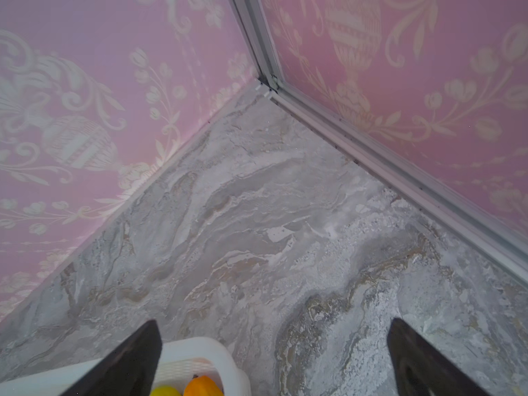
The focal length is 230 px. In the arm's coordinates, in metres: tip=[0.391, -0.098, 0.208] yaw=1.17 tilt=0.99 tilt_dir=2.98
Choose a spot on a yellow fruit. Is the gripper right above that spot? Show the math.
Yellow fruit: pixel (166, 393)
Going straight down, the gripper lands at: (327, 329)
Gap right in the image: about -0.176 m
Gap up in the image: about -0.057 m
Image right, in the arm's axes = (cos(yaw), sin(yaw)) = (cos(1.17), sin(1.17)) = (0.390, 0.921)
Image up, in the arm's axes = (-sin(yaw), cos(yaw)) = (-0.921, 0.390)
Move = gap right * image right + gap up * image up = -0.176 * (0.390, 0.921) + (-0.057) * (-0.921, 0.390) = (-0.016, -0.184) m
Target = tip + move = (0.391, -0.098) + (-0.016, -0.184) = (0.375, -0.282) m
Length of the move = sqrt((-0.016)^2 + (-0.184)^2) = 0.185 m
Lined up (within 0.02 m)? 0.185 >= 0.02, so no
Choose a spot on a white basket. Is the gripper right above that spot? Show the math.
White basket: pixel (198, 356)
Going straight down, the gripper lands at: (327, 329)
Gap right in the image: about -0.090 m
Gap up in the image: about -0.018 m
Image right, in the arm's axes = (cos(yaw), sin(yaw)) = (cos(1.17), sin(1.17)) = (0.390, 0.921)
Image up, in the arm's axes = (-sin(yaw), cos(yaw)) = (-0.921, 0.390)
Move = gap right * image right + gap up * image up = -0.090 * (0.390, 0.921) + (-0.018) * (-0.921, 0.390) = (-0.019, -0.090) m
Target = tip + move = (0.391, -0.098) + (-0.019, -0.090) = (0.372, -0.188) m
Length of the move = sqrt((-0.019)^2 + (-0.090)^2) = 0.092 m
Lined up (within 0.02 m)? 0.092 >= 0.02, so no
